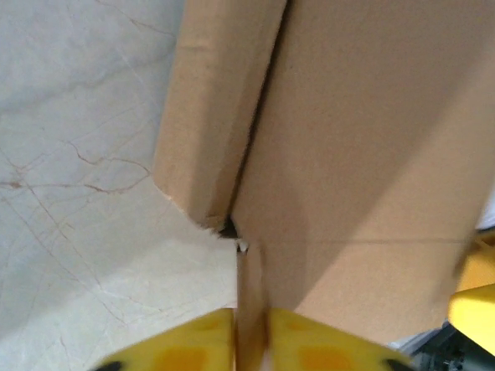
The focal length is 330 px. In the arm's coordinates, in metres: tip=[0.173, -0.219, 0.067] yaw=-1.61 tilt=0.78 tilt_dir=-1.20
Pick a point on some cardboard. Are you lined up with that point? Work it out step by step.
Cardboard: pixel (226, 35)
Where the gripper would land if it went straight down: (251, 326)
Offset right in the picture ≈ -0.007 m
Offset up in the picture ≈ 0.075 m
Picture right, in the arm's axes = (cos(yaw), sin(yaw)) = (cos(-1.61), sin(-1.61)) = (-0.039, -0.999)
Picture up, in the arm's axes = (-sin(yaw), cos(yaw)) = (0.999, -0.039)
Move = offset right × picture right + offset up × picture up = -0.007 × (-0.039, -0.999) + 0.075 × (0.999, -0.039) = (0.075, 0.004) m
New position = tip + move = (0.173, -0.219) + (0.075, 0.004) = (0.248, -0.215) m
Length of the move = √(0.075² + 0.004²) = 0.075 m
Lined up (within 0.02 m)? 0.075 ≥ 0.02, so no
